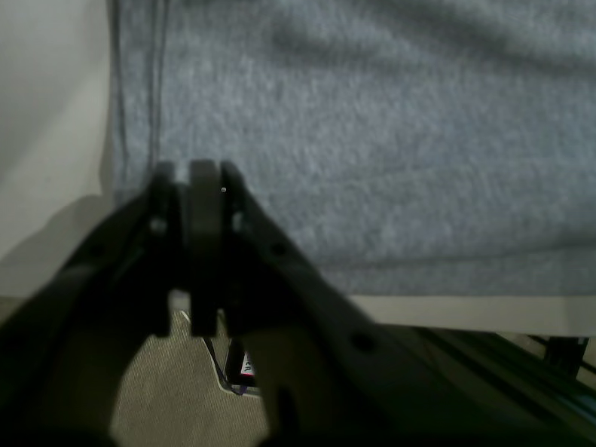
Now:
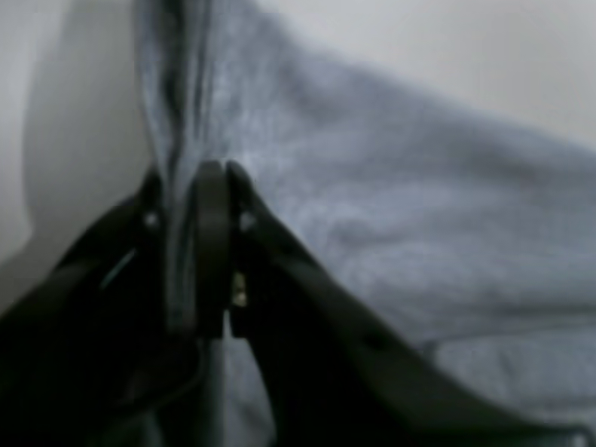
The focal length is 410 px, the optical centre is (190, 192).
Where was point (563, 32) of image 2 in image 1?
out of view
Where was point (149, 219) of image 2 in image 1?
on the gripper
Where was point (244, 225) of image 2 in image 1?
on the gripper
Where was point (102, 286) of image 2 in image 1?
on the gripper
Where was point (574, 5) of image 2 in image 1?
out of view
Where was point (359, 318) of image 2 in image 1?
on the gripper
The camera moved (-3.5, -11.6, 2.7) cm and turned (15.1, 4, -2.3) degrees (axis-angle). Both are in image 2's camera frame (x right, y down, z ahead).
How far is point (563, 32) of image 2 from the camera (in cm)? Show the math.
Match in image 1: out of view, so can't triangulate
Depth ≈ 19.1 cm
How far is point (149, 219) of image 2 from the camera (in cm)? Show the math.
Match in image 1: it moves with the camera, so can't triangulate
Depth ≈ 9.2 cm
